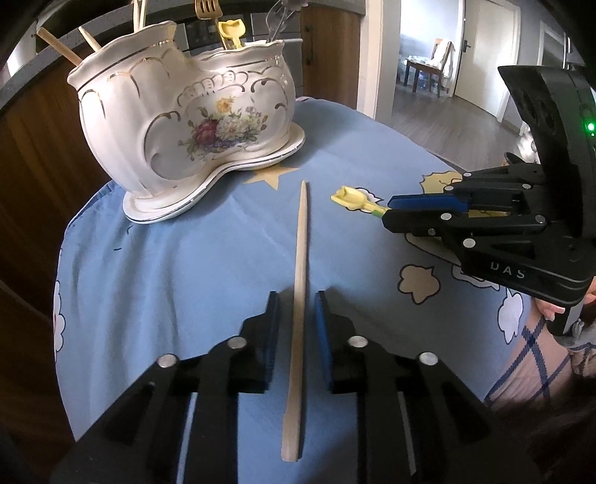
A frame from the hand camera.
Prompt: Work out how far the spot at (439, 409) is from the camera's viewpoint. (in mm)
Response: 41 mm

Prompt: Which is further off, the spot at (357, 160) or the spot at (339, 198)?
Response: the spot at (357, 160)

Prompt: If I drew a straight line from the spot at (348, 83) to the spot at (357, 160), how long would it be? (in mm)
Response: 936 mm

Prompt: closer to camera: the spot at (442, 235) or the spot at (348, 83)?
Response: the spot at (442, 235)

Prompt: I'd like the distance from the camera to the spot at (299, 347). (in mm)
Response: 113 mm

Prompt: what is distance of the spot at (291, 374) to the camera
(in mm)
Response: 104 mm

